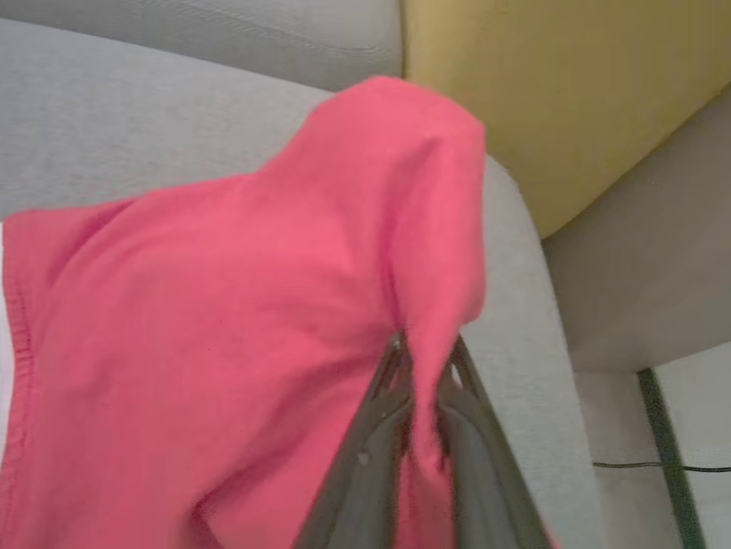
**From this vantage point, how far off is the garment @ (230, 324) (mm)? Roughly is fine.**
about 137 mm

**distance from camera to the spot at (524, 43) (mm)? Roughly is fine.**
about 360 mm

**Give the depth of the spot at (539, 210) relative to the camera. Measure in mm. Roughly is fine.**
about 541 mm

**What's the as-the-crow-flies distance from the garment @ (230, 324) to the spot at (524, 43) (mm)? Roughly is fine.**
about 375 mm

